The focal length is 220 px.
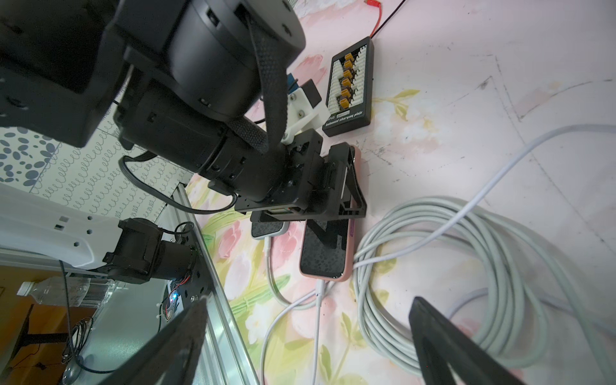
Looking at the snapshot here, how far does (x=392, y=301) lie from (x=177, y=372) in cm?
17.7

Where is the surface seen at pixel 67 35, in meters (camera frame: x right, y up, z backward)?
(-0.118, 0.071, -0.106)

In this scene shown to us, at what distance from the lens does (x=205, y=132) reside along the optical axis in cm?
14.8

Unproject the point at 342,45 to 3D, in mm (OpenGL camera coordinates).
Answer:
(70, 251, -404)

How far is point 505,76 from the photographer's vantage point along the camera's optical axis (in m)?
0.211

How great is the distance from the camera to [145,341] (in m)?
0.437

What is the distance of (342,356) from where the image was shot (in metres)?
0.206

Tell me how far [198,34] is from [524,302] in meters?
0.244

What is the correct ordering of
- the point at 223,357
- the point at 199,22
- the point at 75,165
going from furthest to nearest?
the point at 75,165 → the point at 223,357 → the point at 199,22

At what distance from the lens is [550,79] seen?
189 mm

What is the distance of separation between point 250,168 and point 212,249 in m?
0.310

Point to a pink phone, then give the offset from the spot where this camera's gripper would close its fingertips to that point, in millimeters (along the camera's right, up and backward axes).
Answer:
(328,246), offset (24, -7, -135)

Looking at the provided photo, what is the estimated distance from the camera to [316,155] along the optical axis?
0.183 metres

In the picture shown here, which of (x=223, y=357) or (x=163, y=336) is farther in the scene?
(x=223, y=357)

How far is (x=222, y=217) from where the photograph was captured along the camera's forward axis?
1.442 feet

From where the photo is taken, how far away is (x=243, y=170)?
168mm

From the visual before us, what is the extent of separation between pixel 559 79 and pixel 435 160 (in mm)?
111

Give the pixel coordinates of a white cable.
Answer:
(319, 294)

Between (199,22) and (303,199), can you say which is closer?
(199,22)
